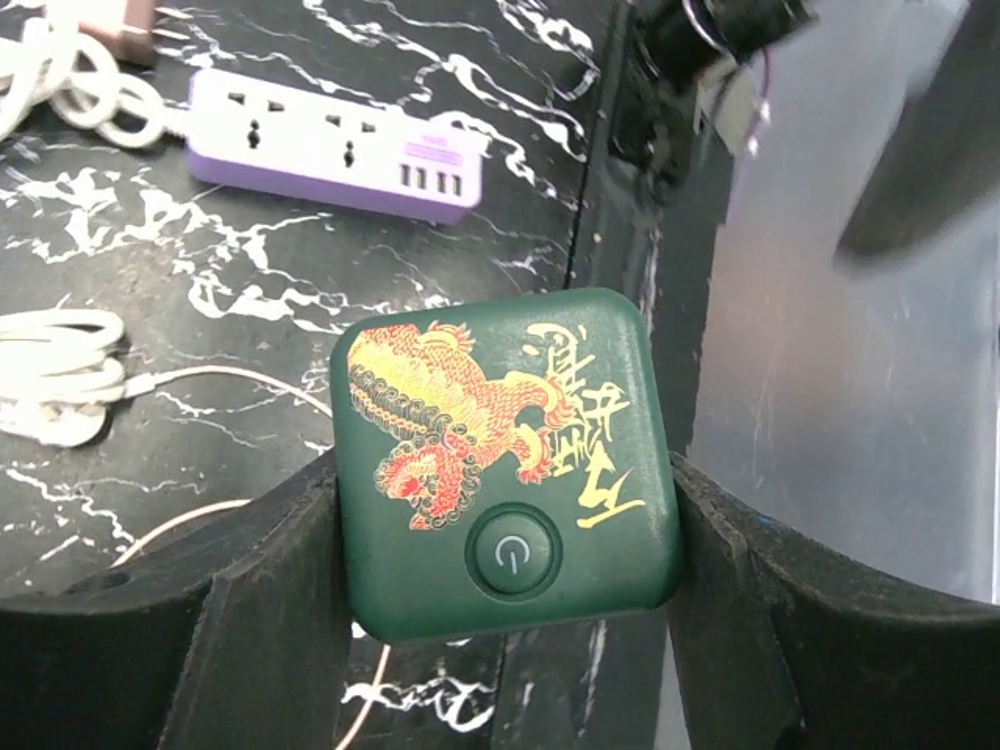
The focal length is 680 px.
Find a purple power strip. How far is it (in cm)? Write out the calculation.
Pixel: (285, 141)
Opposite edges: (189, 121), (480, 176)
Span in the image = sqrt((480 - 189)^2 + (176 - 121)^2) = 296 px
Physical span: about 15.6 cm
Distance = focal length * physical span / span in the image = 680 * 15.6 / 296 = 35.8 cm
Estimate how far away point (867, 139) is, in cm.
63.1
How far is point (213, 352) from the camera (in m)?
0.354
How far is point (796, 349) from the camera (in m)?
0.552
